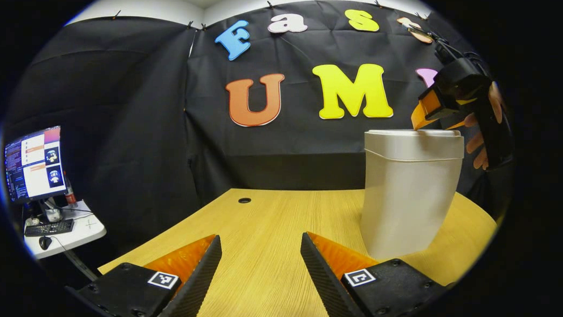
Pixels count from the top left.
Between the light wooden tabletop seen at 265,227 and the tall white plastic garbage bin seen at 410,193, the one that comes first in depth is the tall white plastic garbage bin.
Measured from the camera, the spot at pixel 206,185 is 86 cm away.
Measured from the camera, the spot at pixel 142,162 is 57 cm away.
